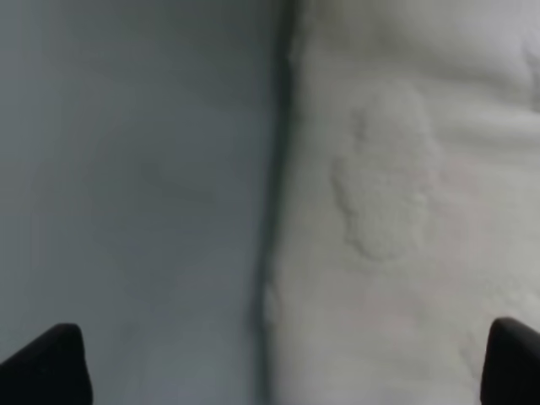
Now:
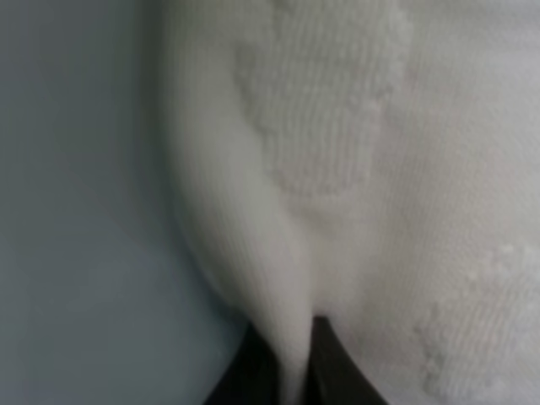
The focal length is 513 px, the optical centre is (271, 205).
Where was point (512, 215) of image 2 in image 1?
[448, 258]
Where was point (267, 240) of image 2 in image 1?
[288, 254]
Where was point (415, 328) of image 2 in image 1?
[380, 329]
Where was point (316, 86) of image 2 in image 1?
[329, 160]
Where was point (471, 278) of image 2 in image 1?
[419, 298]
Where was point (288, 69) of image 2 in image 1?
[312, 148]
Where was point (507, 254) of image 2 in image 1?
[444, 284]
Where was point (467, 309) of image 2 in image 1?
[415, 319]
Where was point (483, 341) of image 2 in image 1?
[425, 343]
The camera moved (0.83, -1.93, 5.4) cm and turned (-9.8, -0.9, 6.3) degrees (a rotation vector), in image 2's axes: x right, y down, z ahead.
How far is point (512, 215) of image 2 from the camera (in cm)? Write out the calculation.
Match in image 1: (448, 258)
Lens distortion: small
With the camera's turn undone = (448, 258) rotated by (9.8, 0.9, -6.3) degrees = (457, 150)
Disparity in y = 150 − 215 = -65 px
Pixels from centre = 150 − 205 = -55 px
Depth = (focal length × move down − pixels from centre × move ahead) / disparity = (513 × (-1.93) − (-55) × 5.4) / (-65) = (-990.09 − (-297)) / (-65) = -693.09 / (-65) = 10.7 cm
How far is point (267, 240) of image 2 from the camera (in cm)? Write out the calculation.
Match in image 1: (288, 254)
Lens distortion: small
With the camera's turn undone = (288, 254) rotated by (9.8, 0.9, -6.3) degrees = (296, 164)
Disparity in y = 164 − 240 = -76 px
Pixels from centre = 164 − 205 = -41 px
Depth = (focal length × move down − pixels from centre × move ahead) / disparity = (513 × (-1.93) − (-41) × 5.4) / (-76) = (-990.09 − (-221.4)) / (-76) = -768.69 / (-76) = 10.1 cm
